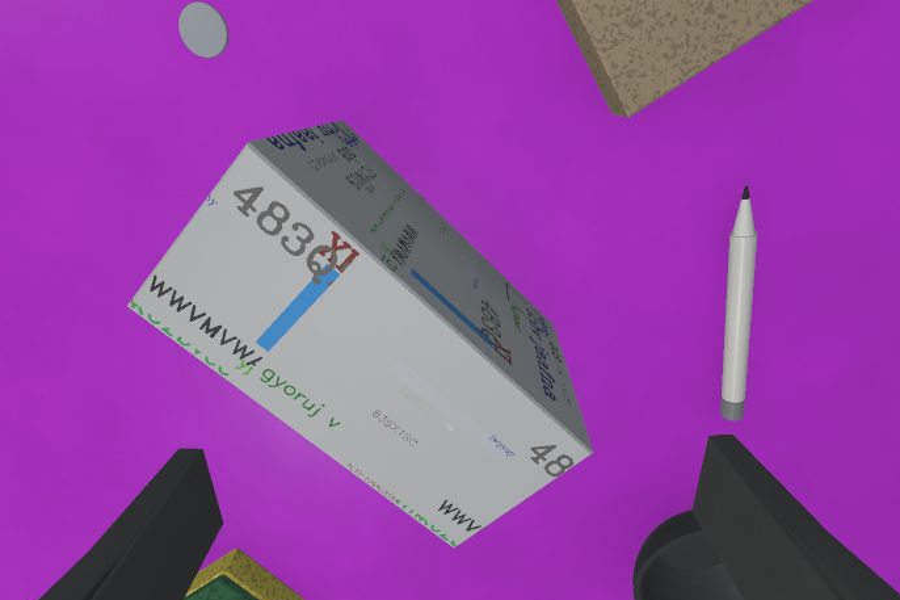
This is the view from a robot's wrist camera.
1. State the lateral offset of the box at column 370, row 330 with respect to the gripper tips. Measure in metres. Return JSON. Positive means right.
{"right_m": -0.024}
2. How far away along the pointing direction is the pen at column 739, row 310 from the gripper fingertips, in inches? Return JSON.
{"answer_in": 4.6}
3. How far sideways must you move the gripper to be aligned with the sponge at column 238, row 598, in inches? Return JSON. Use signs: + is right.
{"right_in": -5.1}
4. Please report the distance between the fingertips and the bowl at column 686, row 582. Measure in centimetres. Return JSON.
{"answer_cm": 26.7}
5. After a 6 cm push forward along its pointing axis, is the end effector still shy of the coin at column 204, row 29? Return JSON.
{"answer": true}
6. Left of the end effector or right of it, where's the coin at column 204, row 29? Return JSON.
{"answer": "left"}
